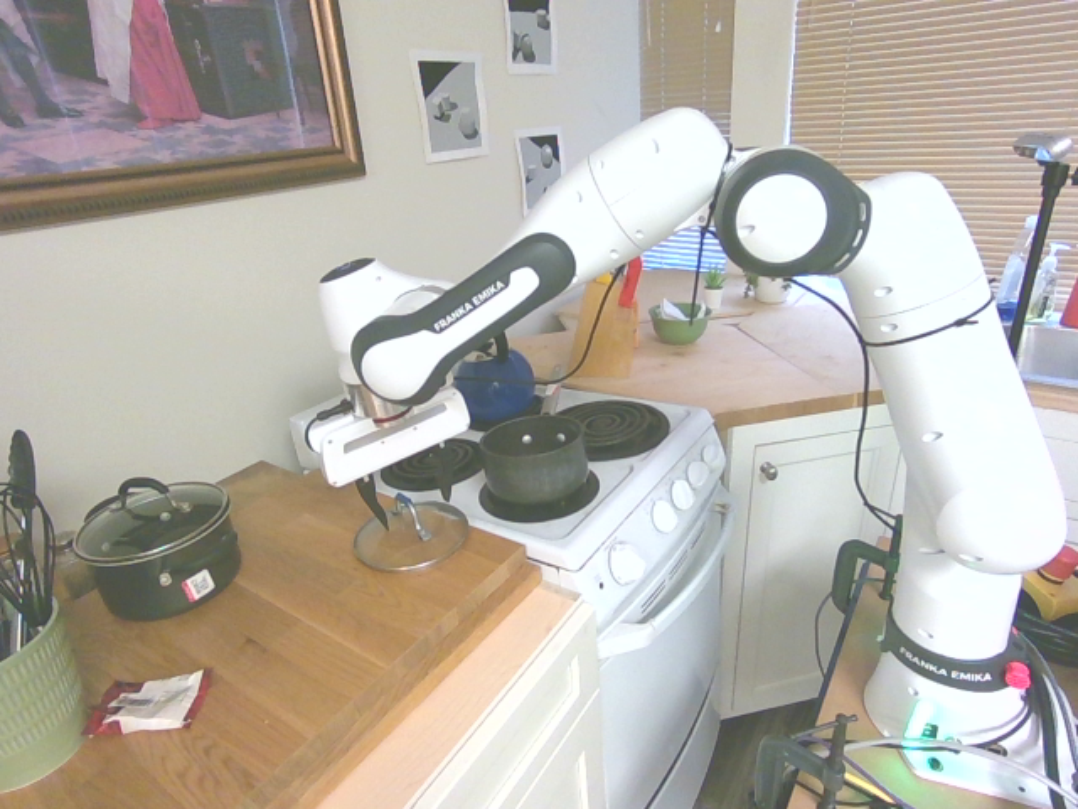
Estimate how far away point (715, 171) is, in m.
0.592
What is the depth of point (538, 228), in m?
0.626
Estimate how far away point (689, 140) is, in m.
0.583
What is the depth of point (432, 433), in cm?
87.9
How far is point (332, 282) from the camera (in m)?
0.741
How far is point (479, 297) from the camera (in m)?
0.635
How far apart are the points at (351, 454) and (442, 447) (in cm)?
12.7
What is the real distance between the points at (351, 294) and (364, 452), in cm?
20.5
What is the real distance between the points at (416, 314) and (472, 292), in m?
0.064
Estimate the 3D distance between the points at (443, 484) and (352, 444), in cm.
15.2
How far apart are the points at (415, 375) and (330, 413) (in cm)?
19.4
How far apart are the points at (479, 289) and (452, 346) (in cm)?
6.5
